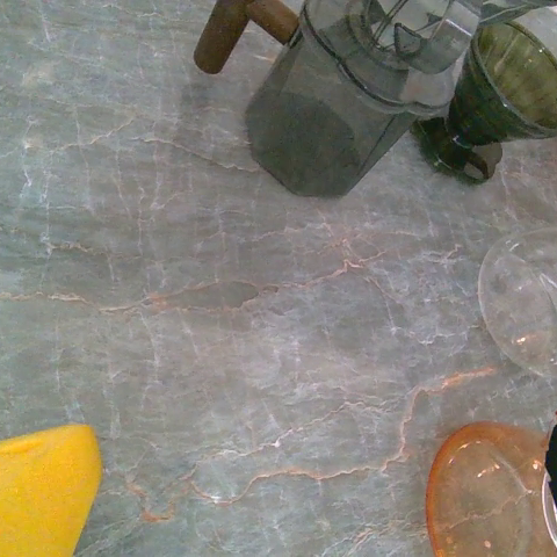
Query: Would a camera move just long enough to touch the dark green dripper located at (513, 87) be too short to touch the brown handle located at (223, 28)?
Result: No.
Query: To keep a tool well away from the dark green dripper located at (513, 87), on which side of the brown handle located at (223, 28) should it wait, left or right in the image?
Result: Left.
Query: From the camera's view, the smoky grey pitcher located at (322, 129) is on which side of the brown handle located at (223, 28): left or right?
Result: Right.
Query: Moving rightward in the image from the smoky grey pitcher located at (322, 129), is the gripper heading away from or toward the dark green dripper located at (513, 87)?
Result: Toward.
